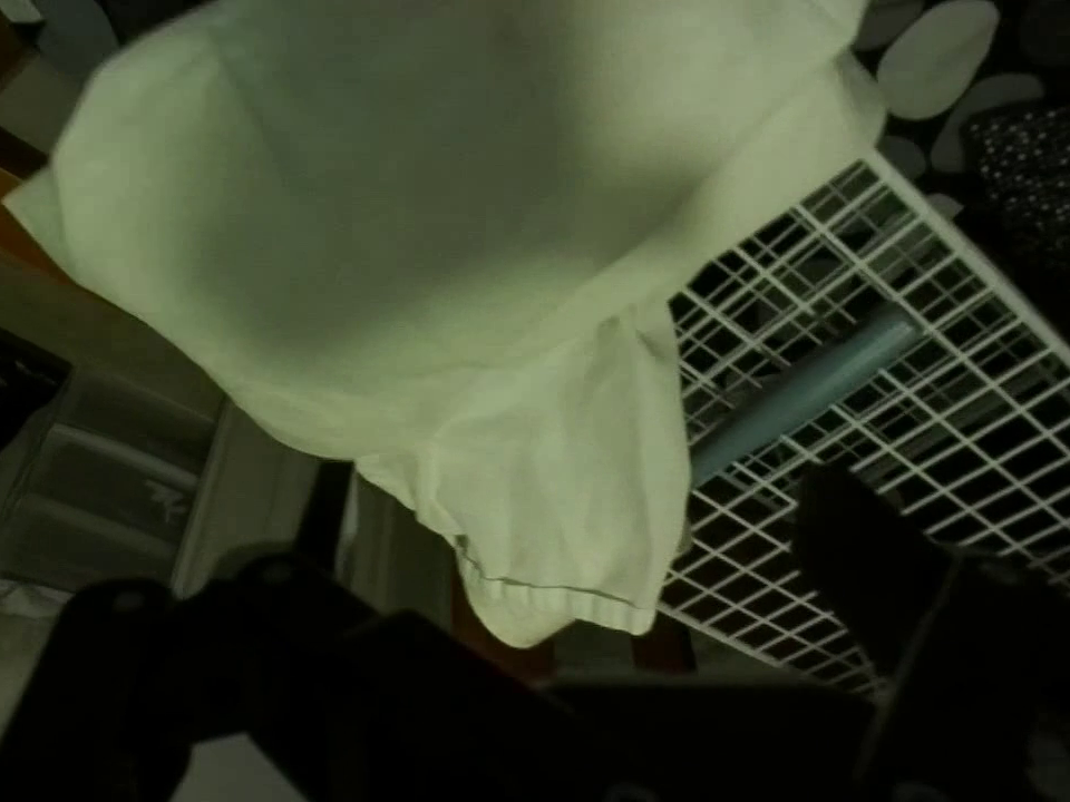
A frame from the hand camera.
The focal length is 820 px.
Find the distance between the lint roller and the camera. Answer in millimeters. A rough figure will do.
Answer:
340 millimetres
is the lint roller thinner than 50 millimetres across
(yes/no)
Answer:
Yes
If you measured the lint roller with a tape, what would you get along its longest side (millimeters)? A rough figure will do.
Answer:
105 millimetres
